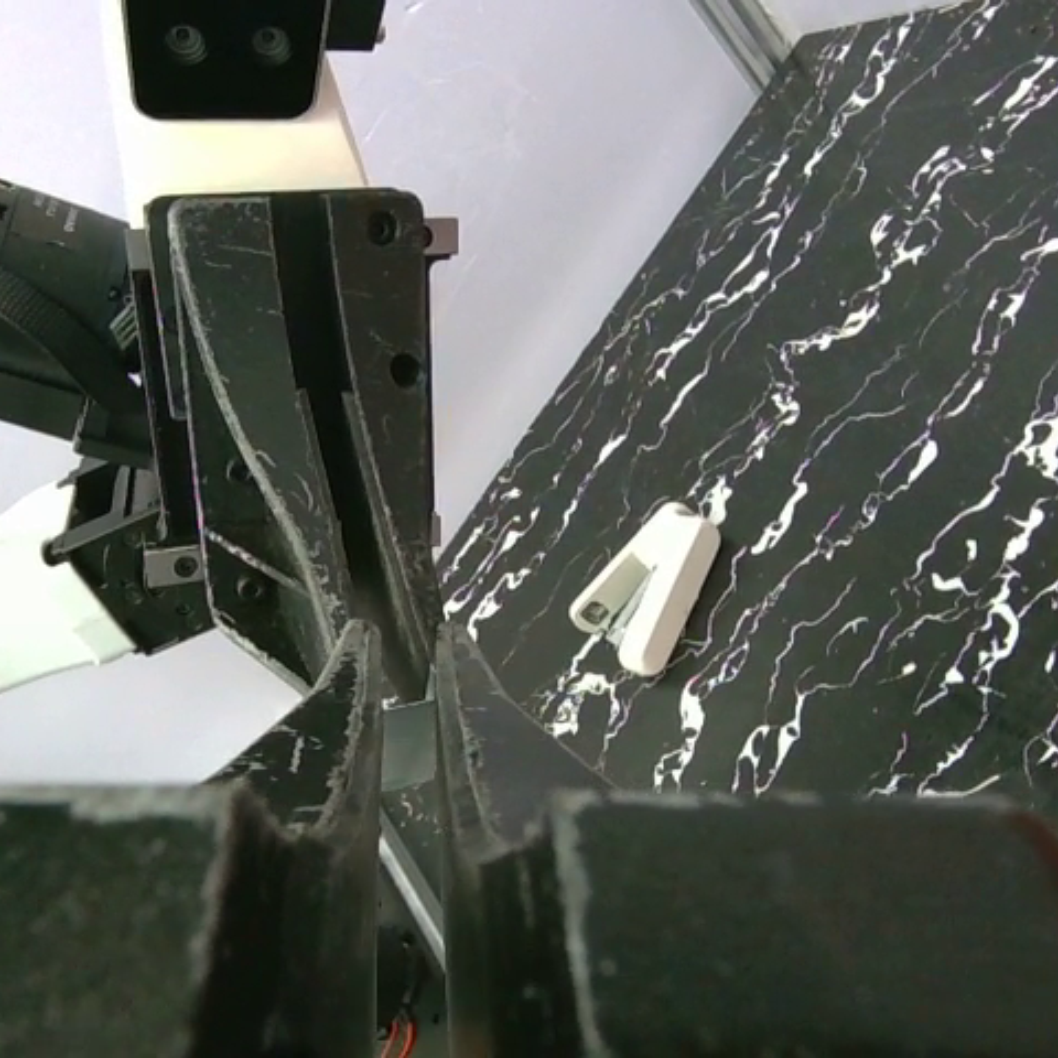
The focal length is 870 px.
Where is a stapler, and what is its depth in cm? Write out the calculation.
Pixel: (655, 583)
Endpoints: (611, 643), (715, 522)
Apparent size = sqrt((715 - 611)**2 + (643 - 522)**2) = 160 px
Real size ~ 10.5 cm
Depth = focal length * real size / apparent size = 870 * 10.5 / 160 = 57.1 cm
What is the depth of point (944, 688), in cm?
40.7
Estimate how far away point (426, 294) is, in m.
0.198
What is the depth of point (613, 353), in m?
0.728
